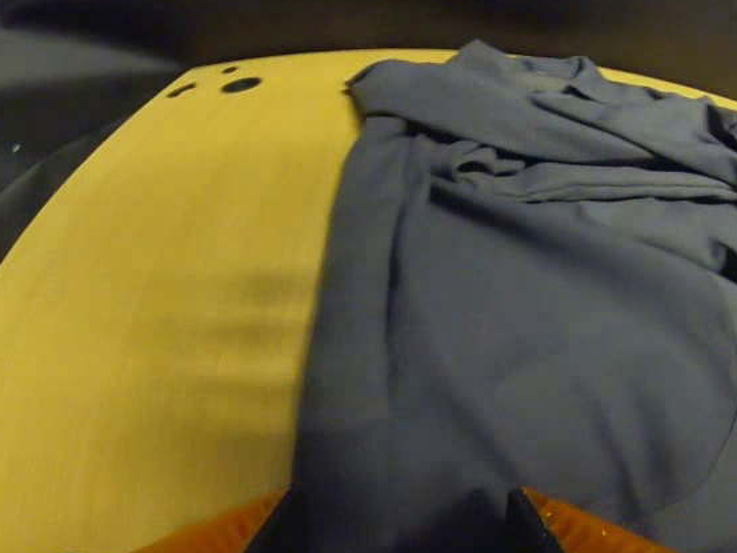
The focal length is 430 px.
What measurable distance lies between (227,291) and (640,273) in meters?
0.236

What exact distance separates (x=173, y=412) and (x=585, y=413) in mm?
193

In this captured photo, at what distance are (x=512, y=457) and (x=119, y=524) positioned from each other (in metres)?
0.183

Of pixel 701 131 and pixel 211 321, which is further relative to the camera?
pixel 701 131

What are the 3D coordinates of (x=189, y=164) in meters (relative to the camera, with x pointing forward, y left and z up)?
(0.348, 0.160, 0.115)

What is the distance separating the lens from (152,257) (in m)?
0.262

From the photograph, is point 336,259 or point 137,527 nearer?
point 137,527

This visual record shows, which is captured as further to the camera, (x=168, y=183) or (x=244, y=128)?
(x=244, y=128)

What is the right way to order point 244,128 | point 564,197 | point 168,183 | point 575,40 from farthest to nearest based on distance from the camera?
point 575,40 > point 244,128 > point 168,183 > point 564,197

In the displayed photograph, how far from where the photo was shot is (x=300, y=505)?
135 mm

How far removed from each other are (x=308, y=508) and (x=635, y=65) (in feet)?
2.378

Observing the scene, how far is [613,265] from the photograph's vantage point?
0.214 m

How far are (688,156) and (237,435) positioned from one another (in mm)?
367

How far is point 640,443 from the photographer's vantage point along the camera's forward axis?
14.7cm

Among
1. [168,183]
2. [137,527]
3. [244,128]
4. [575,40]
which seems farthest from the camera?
[575,40]

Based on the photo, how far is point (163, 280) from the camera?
246mm

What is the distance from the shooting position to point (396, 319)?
209 mm

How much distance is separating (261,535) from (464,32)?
0.639 m

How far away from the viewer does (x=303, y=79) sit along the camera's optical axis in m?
0.484

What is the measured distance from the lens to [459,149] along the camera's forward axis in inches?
11.44

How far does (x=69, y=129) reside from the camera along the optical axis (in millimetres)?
516

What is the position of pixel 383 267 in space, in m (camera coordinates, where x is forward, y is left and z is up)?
(0.231, -0.008, 0.006)

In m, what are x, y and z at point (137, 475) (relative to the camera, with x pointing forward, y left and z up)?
(0.159, 0.111, -0.101)
